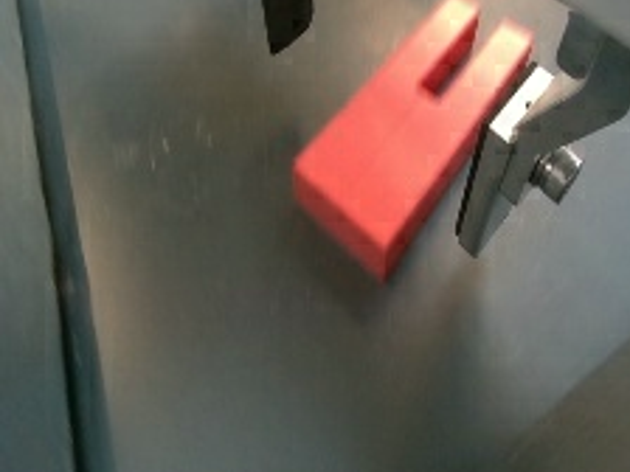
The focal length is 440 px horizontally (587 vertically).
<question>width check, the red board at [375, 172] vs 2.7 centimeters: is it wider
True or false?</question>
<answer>True.</answer>
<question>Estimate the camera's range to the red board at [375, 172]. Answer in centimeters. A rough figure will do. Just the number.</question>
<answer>15</answer>
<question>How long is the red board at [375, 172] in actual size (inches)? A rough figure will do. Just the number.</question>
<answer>4</answer>
